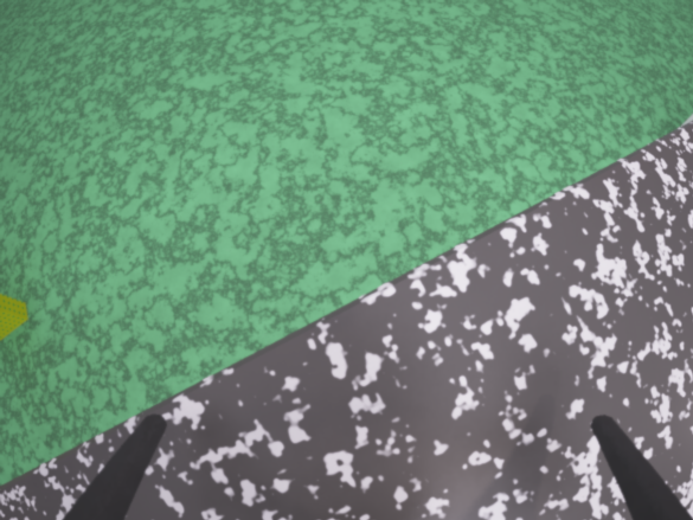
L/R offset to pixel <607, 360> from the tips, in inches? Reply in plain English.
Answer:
To be in line with pixel <607, 360>, the fingertips should slide 2.8 inches right.
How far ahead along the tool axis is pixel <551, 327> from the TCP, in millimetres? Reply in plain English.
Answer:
The forward offset of pixel <551, 327> from the gripper's fingertips along the gripper's pointing direction is 34 millimetres.
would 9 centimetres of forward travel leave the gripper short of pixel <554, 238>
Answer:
no
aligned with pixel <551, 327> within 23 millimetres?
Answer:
no
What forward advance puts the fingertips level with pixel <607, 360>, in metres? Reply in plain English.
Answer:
The along-axis distance from the fingertips to pixel <607, 360> works out to 0.027 metres.
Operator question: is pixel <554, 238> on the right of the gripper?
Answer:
yes
